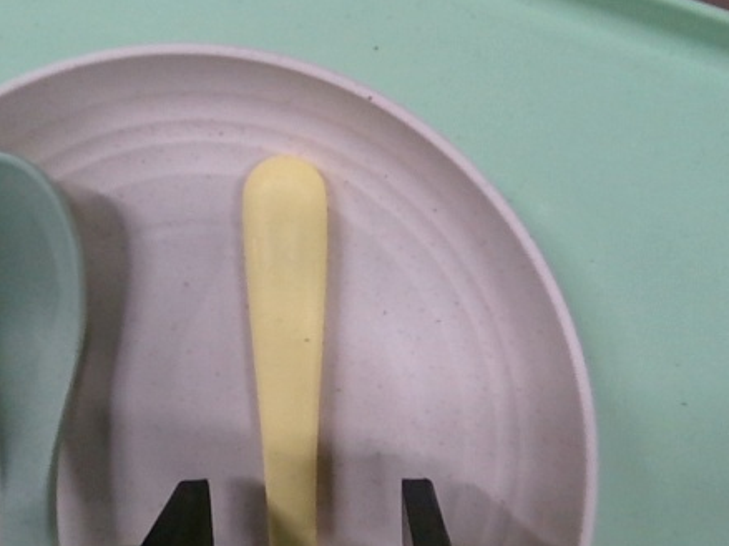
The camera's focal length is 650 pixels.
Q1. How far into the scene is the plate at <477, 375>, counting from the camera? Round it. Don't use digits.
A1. Seventeen centimetres

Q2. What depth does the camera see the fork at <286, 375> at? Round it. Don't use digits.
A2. Sixteen centimetres

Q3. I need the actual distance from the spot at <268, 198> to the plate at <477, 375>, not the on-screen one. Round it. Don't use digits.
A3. Seven centimetres

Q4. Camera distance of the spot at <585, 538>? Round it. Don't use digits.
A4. Fifteen centimetres

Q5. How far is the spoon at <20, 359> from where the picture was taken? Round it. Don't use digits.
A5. Sixteen centimetres

